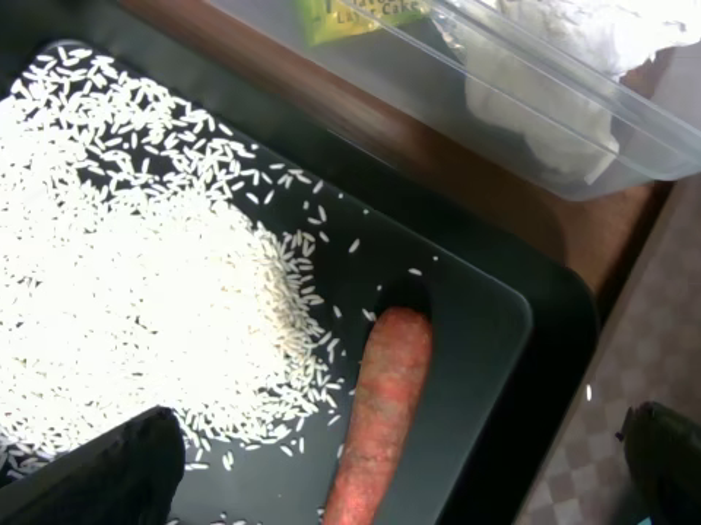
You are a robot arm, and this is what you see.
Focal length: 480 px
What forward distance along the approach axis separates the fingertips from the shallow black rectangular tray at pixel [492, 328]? 11.5cm in the pointing direction.
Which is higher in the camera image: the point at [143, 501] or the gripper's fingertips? In the camera image, the gripper's fingertips appear higher than the point at [143, 501].
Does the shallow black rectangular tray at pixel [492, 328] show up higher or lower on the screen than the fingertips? In the picture, the shallow black rectangular tray at pixel [492, 328] appears higher than the fingertips.
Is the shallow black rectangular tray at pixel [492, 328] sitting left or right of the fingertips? That's right.
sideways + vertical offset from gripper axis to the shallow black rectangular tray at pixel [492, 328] Go 4.4cm to the right and 5.3cm down.
